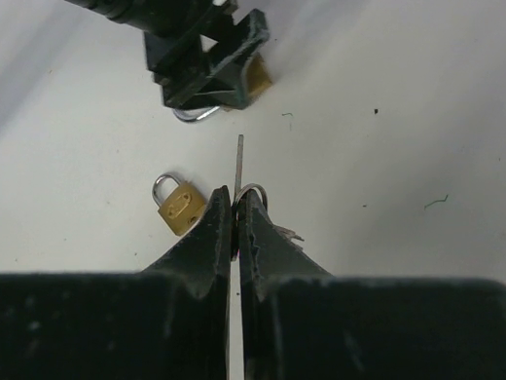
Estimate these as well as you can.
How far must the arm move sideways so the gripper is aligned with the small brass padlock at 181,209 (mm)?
49 mm to the left.
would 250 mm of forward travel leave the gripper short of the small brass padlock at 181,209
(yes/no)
No.
